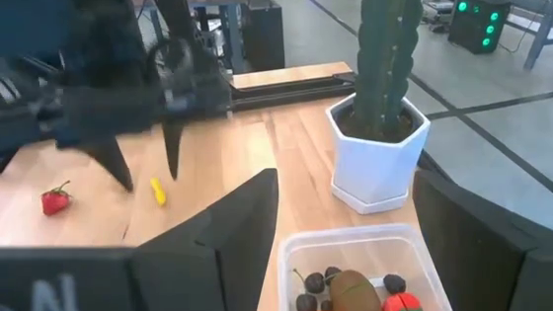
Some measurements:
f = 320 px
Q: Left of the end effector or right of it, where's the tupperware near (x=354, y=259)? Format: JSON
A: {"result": "right"}
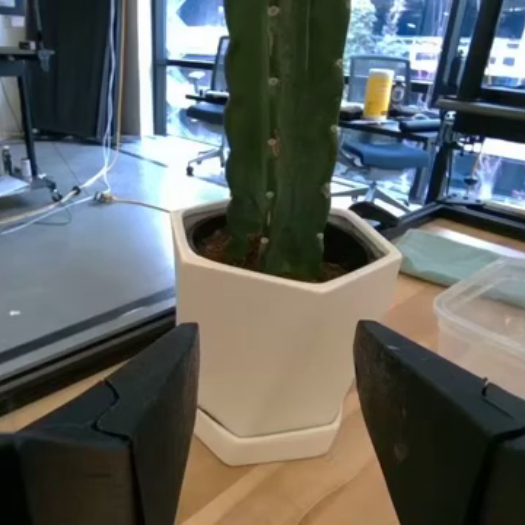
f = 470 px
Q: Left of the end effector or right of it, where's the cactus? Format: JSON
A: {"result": "right"}
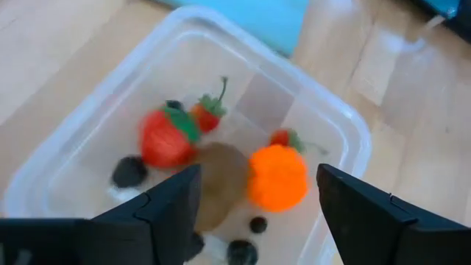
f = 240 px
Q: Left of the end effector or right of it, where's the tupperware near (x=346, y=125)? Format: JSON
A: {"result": "right"}
